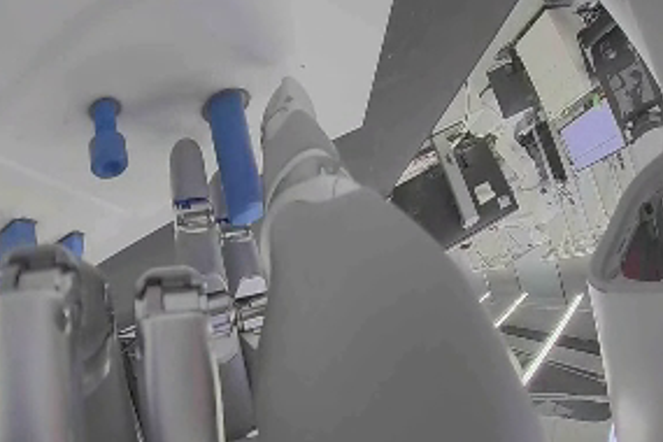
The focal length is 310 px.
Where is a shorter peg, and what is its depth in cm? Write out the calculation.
Pixel: (108, 131)
Edge pixels: (108, 98), (108, 177)
Size in the image = 177 - 98 = 79 px
Real size ≈ 2.3 cm
Distance from the camera = focal length × real size / size in the image = 310 × 2.3 / 79 = 9.0 cm
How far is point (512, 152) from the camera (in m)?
2.481
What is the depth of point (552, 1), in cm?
138.1
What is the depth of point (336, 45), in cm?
13.5
